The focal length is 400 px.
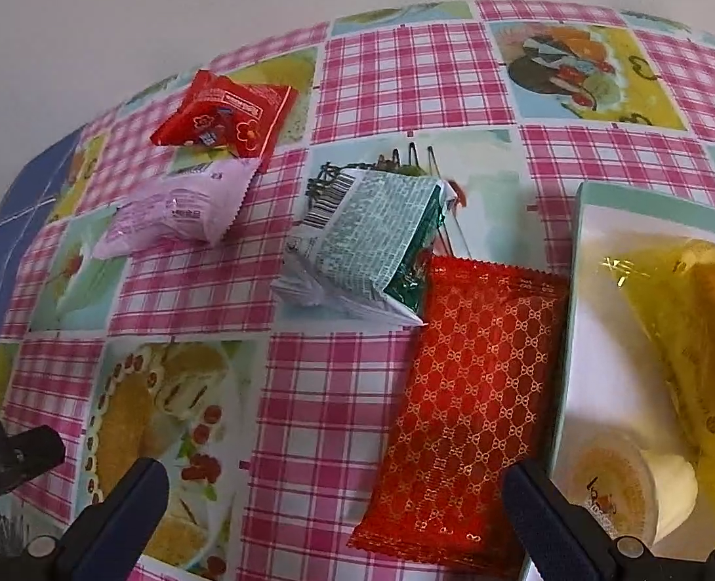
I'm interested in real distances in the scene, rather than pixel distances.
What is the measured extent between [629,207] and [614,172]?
1.80 inches

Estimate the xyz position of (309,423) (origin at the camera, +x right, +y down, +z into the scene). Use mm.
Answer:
(-19, 52, 151)

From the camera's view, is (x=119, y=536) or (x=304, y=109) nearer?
(x=119, y=536)

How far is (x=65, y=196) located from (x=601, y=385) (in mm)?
456

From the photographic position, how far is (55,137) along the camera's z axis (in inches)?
16.87

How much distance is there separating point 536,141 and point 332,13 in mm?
222

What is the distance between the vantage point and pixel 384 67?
0.24m

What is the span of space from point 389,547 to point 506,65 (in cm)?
26.6

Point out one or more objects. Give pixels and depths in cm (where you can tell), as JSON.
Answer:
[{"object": "lilac packet", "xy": [174, 209], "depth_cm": 18.8}, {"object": "small red packet", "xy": [224, 114], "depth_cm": 21.3}, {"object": "small lidded cup", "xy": [611, 488], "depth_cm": 8.7}, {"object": "red patterned packet", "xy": [463, 406], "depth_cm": 13.0}, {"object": "green-and-white packet", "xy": [371, 235], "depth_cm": 15.4}, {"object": "yellow clear-wrapped pack", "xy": [712, 340]}]

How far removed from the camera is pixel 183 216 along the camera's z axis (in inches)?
7.39

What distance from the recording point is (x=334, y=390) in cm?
15.5

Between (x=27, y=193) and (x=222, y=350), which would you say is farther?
(x=27, y=193)

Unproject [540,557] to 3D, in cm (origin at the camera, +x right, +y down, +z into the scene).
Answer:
(4.5, 6.1, 7.3)

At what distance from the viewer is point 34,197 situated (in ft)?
1.23

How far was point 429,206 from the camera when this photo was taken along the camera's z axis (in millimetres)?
157

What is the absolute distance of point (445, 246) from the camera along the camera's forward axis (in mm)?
173

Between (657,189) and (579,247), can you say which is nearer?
(579,247)

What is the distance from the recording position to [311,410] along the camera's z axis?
0.15 meters
